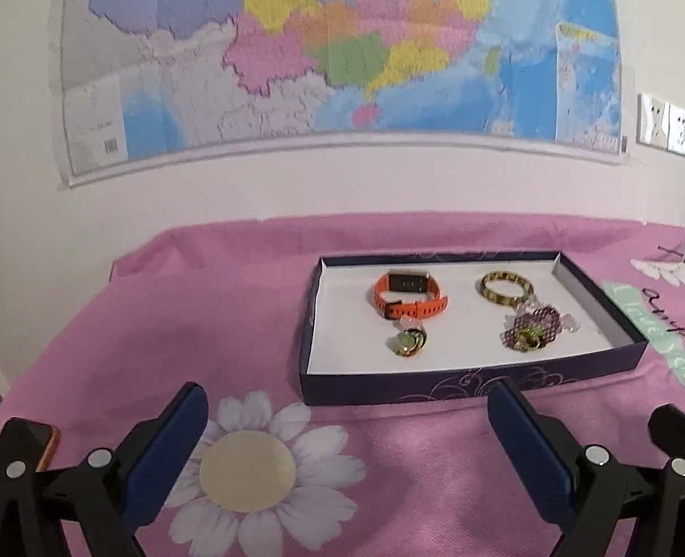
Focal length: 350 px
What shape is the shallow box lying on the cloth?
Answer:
Rectangular
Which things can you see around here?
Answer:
A map, a wall socket, a pink flowered cloth, a shallow box, an orange wristband, bracelets or similar trinkets, and gripper jaws
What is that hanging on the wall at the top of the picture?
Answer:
It is a colourful map.
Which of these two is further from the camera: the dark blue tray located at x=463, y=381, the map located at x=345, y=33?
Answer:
the map
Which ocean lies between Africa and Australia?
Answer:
The Indian Ocean
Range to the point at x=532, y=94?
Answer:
38.2 centimeters
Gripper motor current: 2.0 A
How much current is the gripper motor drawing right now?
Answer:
2.0 A
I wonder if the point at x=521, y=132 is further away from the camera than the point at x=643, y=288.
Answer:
yes
